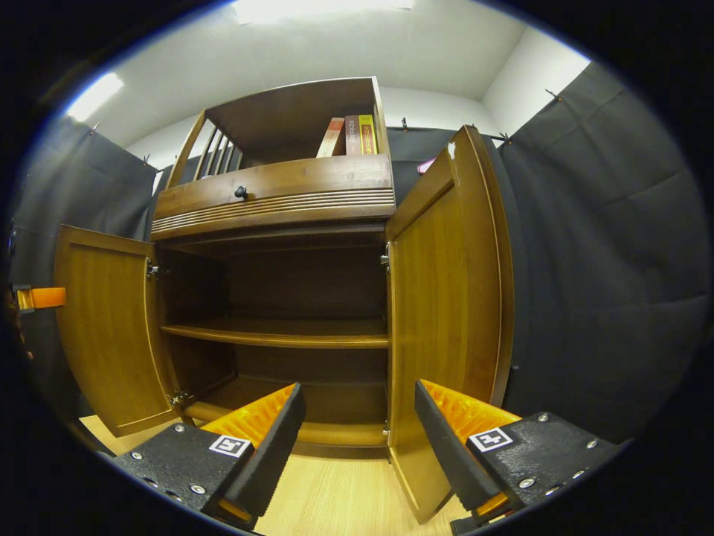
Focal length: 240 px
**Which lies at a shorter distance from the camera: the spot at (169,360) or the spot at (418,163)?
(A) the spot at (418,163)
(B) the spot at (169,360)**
(B)

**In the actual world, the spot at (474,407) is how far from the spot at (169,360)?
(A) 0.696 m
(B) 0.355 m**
(A)

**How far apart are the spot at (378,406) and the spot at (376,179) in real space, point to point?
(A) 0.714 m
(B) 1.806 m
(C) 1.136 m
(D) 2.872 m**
(A)

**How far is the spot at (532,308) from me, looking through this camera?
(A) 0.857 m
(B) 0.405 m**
(A)

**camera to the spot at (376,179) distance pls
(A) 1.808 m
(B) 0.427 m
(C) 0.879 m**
(B)

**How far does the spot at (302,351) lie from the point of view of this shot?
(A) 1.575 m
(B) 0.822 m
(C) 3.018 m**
(B)

